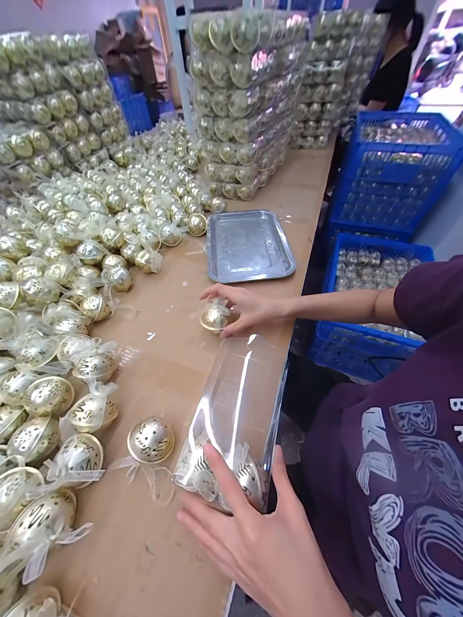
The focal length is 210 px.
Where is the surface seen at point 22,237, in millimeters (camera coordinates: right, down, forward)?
(-523, -179, 513)

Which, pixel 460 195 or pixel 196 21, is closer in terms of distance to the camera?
pixel 196 21

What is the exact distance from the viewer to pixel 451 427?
0.17m

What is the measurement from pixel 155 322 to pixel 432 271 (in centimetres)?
46.3

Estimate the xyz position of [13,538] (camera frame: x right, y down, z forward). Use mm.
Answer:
(-223, 236, 210)

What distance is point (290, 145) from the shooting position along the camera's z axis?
3.480ft

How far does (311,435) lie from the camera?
43.6cm

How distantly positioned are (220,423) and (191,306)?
23.8 cm

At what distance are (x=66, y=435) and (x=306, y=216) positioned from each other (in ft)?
2.50

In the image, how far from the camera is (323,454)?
0.39m

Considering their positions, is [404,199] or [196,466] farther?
[404,199]

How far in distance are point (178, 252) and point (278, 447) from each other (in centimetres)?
51.6

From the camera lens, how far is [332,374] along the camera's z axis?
52.0 cm

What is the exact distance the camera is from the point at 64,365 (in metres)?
0.35

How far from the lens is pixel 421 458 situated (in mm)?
191

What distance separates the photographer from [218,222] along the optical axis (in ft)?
2.15

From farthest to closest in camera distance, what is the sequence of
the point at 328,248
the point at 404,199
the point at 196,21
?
the point at 328,248 > the point at 404,199 > the point at 196,21

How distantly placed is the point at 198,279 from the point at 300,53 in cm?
98.1

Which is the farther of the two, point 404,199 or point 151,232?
point 404,199

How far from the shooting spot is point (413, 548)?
0.17 metres

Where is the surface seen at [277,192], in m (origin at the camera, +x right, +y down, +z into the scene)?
(0.180, -0.448, 0.794)

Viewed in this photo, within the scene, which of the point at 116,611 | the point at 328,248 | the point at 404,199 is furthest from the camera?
the point at 328,248

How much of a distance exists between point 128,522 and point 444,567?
0.31 metres
